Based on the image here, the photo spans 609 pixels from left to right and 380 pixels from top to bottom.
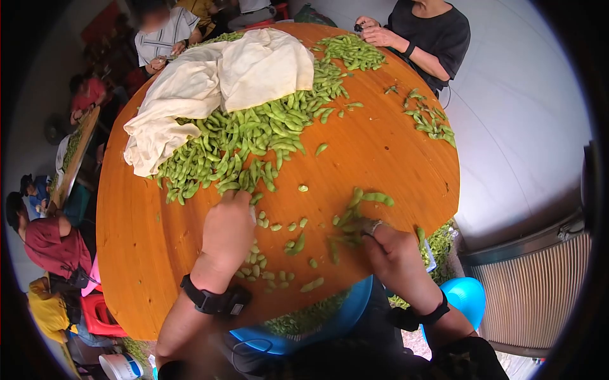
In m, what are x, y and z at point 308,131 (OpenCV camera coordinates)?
(0.016, -0.120, 0.391)

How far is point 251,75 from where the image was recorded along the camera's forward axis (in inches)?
12.88

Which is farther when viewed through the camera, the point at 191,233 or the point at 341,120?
the point at 341,120

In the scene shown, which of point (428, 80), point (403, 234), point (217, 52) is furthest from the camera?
point (428, 80)

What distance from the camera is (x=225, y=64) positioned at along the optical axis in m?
0.342

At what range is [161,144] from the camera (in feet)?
1.056

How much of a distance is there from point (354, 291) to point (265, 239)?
0.284 m

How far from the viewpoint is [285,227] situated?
318 millimetres

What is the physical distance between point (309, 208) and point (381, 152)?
7.17 inches

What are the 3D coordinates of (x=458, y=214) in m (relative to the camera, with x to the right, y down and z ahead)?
(1.101, 0.173, 1.022)

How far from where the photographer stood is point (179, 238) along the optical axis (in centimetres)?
32.4

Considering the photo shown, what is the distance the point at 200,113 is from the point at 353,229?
1.163ft

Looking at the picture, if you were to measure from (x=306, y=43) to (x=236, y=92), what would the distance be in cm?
43.5

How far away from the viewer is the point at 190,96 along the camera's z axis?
0.312 metres

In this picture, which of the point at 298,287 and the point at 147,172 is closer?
the point at 298,287

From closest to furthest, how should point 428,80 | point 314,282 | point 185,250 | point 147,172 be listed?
point 314,282 → point 185,250 → point 147,172 → point 428,80

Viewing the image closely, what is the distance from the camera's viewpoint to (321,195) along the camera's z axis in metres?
0.336

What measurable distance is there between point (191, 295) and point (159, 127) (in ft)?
1.026

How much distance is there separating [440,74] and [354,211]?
2.271 feet

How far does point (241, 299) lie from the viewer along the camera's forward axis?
265 mm

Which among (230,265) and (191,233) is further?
(191,233)

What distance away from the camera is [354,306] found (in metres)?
0.401

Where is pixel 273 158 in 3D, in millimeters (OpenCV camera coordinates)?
(-54, -59, 371)
